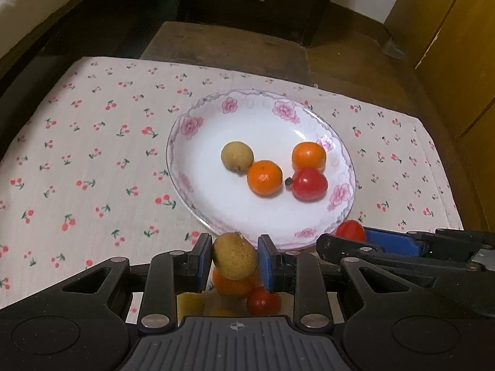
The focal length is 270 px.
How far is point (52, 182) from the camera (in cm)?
21.9
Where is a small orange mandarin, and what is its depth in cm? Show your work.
Location: (264, 175)
Opposite edges: (247, 178), (282, 178)
Apparent size = 282 - 247 = 35 px
True size: about 3.2 cm
Distance from the camera = focal length * true size / apparent size = 270 * 3.2 / 35 = 24.7 cm
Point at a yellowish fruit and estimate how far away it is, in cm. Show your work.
Location: (234, 253)
Opposite edges: (235, 232), (235, 280)
Apparent size = 280 - 232 = 48 px
True size: about 2.7 cm
Distance from the camera = focal length * true size / apparent size = 270 * 2.7 / 48 = 15.2 cm
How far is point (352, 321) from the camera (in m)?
0.057
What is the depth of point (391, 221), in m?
0.274
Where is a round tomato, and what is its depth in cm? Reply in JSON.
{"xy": [260, 304], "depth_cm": 18.5}
